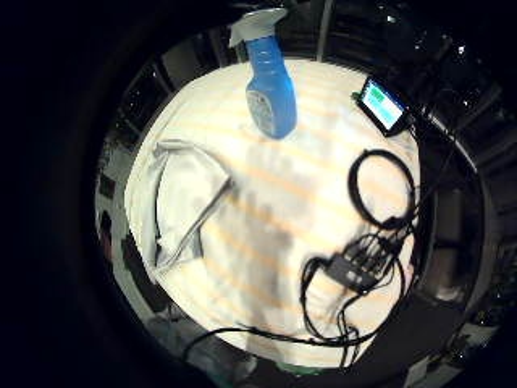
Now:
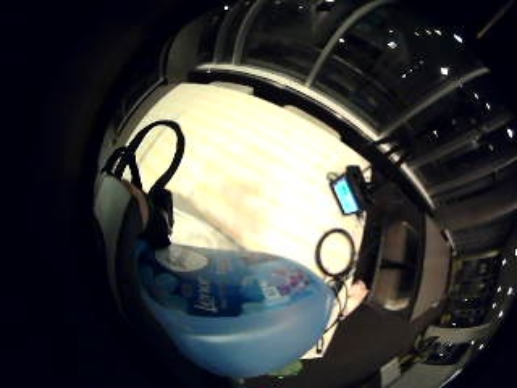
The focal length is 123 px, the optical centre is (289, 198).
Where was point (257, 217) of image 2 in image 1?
[261, 139]
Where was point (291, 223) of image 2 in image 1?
[310, 141]
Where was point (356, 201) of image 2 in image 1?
[398, 102]
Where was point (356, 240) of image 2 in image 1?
[412, 170]
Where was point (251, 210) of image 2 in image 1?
[253, 134]
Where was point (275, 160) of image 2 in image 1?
hidden
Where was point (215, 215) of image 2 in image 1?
[213, 149]
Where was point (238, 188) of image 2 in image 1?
[240, 118]
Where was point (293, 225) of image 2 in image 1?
[312, 143]
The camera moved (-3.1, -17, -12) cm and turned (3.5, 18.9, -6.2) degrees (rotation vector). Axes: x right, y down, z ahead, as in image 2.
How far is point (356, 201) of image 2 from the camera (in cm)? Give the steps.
In image 1: (398, 102)
Lens distortion: too large to triangulate
Depth by eye ≈ 33.7 cm
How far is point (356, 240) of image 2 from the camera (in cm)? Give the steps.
In image 1: (412, 170)
Lens distortion: too large to triangulate
Depth by eye ≈ 40.4 cm
